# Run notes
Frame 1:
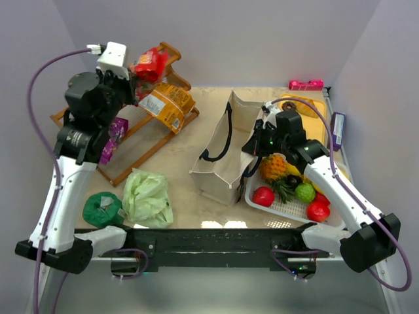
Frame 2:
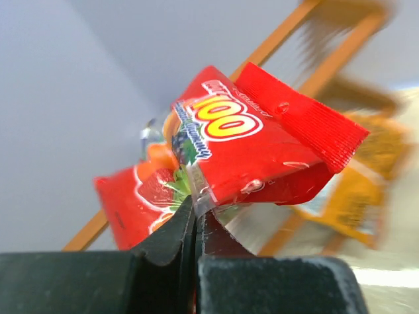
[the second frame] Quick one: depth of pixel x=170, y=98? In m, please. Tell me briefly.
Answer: Pixel x=170, y=98 sits about 0.640 m away.
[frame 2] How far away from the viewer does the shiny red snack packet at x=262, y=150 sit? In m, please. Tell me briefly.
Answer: Somewhere near 0.123 m.
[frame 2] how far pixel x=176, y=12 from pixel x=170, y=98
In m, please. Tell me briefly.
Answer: Straight line: 0.224 m.
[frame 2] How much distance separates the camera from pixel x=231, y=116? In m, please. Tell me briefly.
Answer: About 0.144 m.
